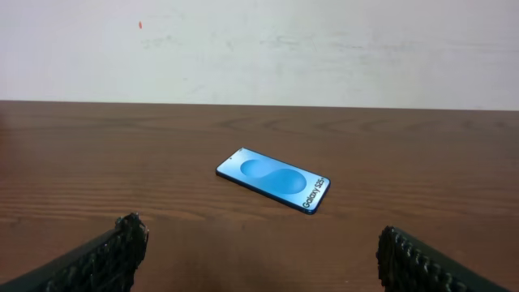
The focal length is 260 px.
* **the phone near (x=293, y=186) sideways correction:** Right by 4.4 cm
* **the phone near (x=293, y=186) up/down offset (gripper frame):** Down by 14.1 cm
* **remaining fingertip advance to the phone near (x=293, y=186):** 23.7 cm
